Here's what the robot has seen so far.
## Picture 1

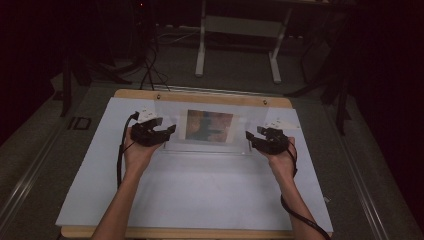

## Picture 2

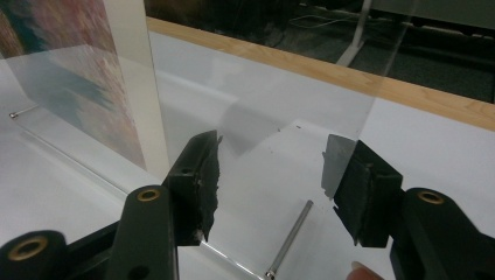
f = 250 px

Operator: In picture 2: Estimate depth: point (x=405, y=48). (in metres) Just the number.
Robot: 1.647
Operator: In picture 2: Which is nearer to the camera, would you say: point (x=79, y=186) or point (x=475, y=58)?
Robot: point (x=79, y=186)
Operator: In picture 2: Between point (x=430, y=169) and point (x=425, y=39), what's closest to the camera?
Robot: point (x=430, y=169)
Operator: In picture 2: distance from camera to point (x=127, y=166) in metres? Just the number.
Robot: 0.249
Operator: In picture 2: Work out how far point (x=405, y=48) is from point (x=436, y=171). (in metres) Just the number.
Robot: 1.768
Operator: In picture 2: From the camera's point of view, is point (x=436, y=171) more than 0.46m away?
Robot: no
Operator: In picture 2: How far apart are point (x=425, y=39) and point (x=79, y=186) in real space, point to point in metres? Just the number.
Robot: 2.146
